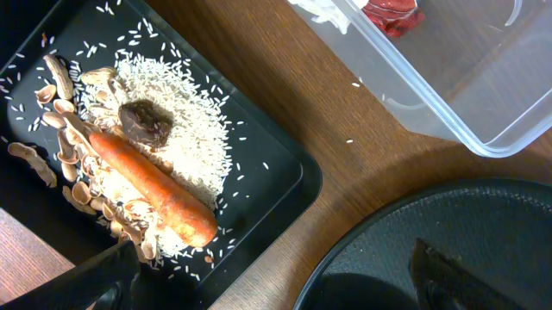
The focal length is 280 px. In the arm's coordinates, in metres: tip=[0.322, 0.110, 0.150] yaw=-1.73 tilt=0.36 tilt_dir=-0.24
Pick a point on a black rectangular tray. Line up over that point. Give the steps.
Black rectangular tray: at (279, 189)
Spot straight below the gripper: (270, 177)
Offset right in the picture ≈ 0.007 m
Offset up in the picture ≈ -0.012 m
Picture right, in the arm's axes = (cos(yaw), sin(yaw)) = (cos(-1.73), sin(-1.73)) = (-0.159, -0.987)
Picture up, in the arm's axes = (-sin(yaw), cos(yaw)) = (0.987, -0.159)
Move = offset right × picture right + offset up × picture up = 0.007 × (-0.159, -0.987) + (-0.012) × (0.987, -0.159) = (-0.013, -0.005) m
Target = tip + move = (0.322, 0.110) + (-0.013, -0.005) = (0.309, 0.105) m
Distance to move = √((-0.013)² + (-0.005)²) = 0.014 m
Lined up before the move (within 0.02 m)? 0.014 < 0.02, so yes
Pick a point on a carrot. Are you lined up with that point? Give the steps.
Carrot: at (186, 215)
Spot straight below the gripper: (270, 177)
Offset right in the picture ≈ -0.067 m
Offset up in the picture ≈ -0.026 m
Picture right, in the arm's axes = (cos(yaw), sin(yaw)) = (cos(-1.73), sin(-1.73)) = (-0.159, -0.987)
Picture up, in the arm's axes = (-sin(yaw), cos(yaw)) = (0.987, -0.159)
Move = offset right × picture right + offset up × picture up = -0.067 × (-0.159, -0.987) + (-0.026) × (0.987, -0.159) = (-0.015, 0.070) m
Target = tip + move = (0.322, 0.110) + (-0.015, 0.070) = (0.307, 0.180) m
Distance to move = √((-0.015)² + 0.070²) = 0.072 m
Lined up (within 0.02 m)? 0.072 ≥ 0.02, so no
